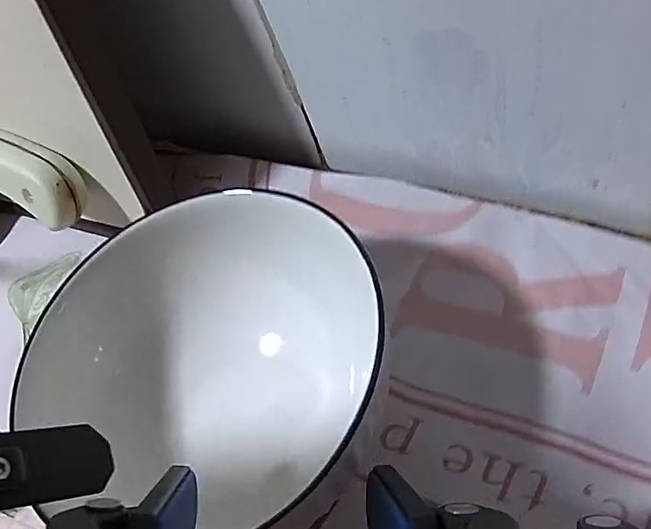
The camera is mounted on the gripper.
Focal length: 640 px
**Checking: how far is the tiled wall at (460, 25) from the white bowl at (201, 379)?**
0.140 meters

**Can you tell me which is farther away, the surface at (287, 176) or the surface at (579, 122)?**
the surface at (287, 176)

**How far away from the viewer does the tiled wall at (460, 25) sit?**
0.196 meters

**I'd like the distance from the camera to the white bowl at (201, 379).**
0.194 meters

**Say the depth of the surface at (478, 14).**
0.189 meters

**So how far away from us is the surface at (113, 390) in this picture?**
0.188 meters

